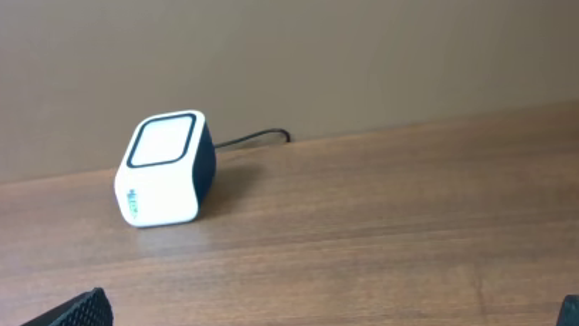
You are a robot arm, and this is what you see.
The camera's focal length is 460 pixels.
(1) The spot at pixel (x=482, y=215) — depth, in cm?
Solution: around 40.7 centimetres
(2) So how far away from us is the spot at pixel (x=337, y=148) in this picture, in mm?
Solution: around 599 millimetres
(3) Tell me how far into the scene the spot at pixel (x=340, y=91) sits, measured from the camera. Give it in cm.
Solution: around 61.1 centimetres
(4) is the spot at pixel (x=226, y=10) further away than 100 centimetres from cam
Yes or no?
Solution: no
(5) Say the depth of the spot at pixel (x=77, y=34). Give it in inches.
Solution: around 24.7 inches
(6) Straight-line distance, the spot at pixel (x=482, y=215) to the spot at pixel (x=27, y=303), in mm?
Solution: around 428 millimetres
